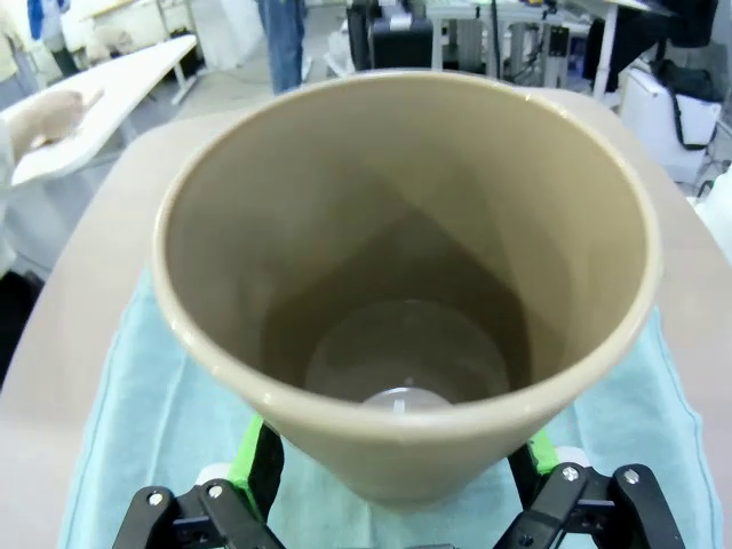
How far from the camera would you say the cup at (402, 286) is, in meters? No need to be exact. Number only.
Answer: 0.15
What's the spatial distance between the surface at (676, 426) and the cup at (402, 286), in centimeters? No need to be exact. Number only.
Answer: 16
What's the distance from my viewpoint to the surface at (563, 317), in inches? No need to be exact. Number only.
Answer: 4
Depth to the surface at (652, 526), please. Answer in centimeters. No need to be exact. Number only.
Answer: 6
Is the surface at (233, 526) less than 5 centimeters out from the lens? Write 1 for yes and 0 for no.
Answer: 0
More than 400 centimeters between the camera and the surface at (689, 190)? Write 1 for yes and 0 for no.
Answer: 0
